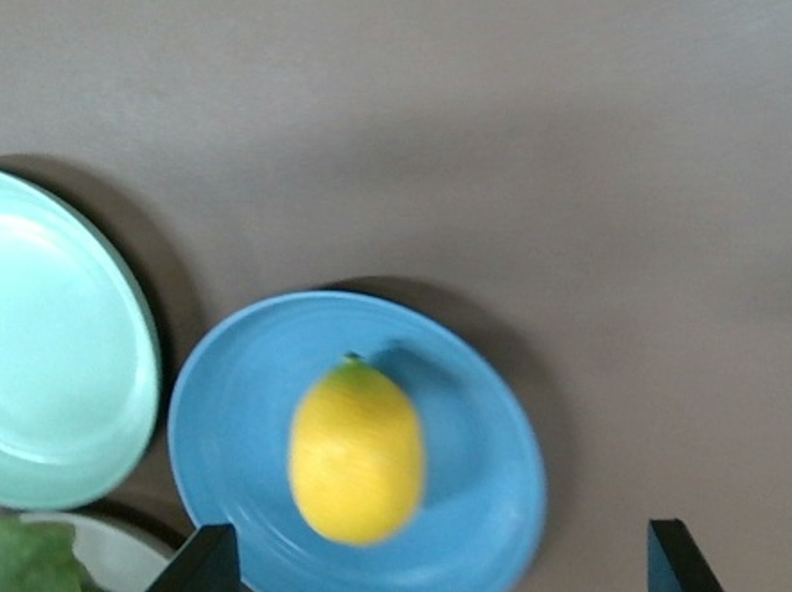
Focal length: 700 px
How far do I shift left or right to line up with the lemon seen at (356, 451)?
Maybe 0.047 m left.
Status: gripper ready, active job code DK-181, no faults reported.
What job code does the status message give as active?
The active job code is DK-181.
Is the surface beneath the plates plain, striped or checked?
The surface beneath the plates is plain.
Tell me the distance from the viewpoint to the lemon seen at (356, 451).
0.307 m, roughly.
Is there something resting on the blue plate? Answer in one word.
Yes
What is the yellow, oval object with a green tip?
It is a lemon.
